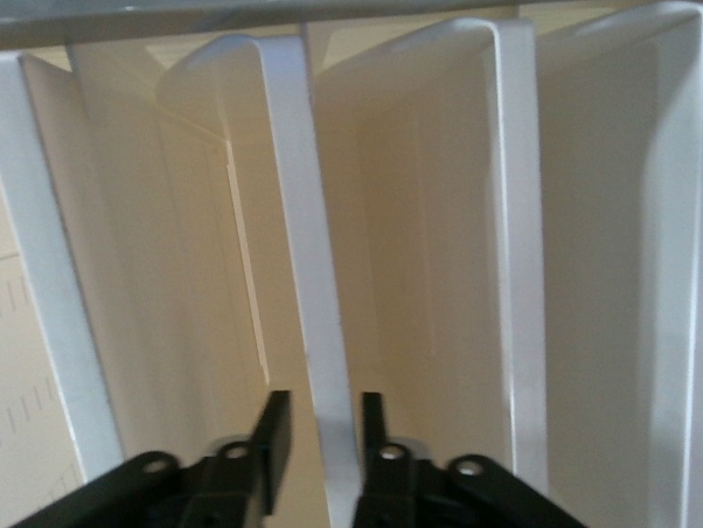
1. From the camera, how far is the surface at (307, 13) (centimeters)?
~12.2 centimetres
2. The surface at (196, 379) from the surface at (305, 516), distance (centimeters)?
~7.5 centimetres
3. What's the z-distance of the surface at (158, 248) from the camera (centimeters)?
~18.0 centimetres
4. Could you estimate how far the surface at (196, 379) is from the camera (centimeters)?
~20.4 centimetres
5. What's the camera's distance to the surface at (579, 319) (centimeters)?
~22.4 centimetres
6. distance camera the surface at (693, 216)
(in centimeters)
~15.4 centimetres
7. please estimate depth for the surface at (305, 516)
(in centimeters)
~18.5 centimetres
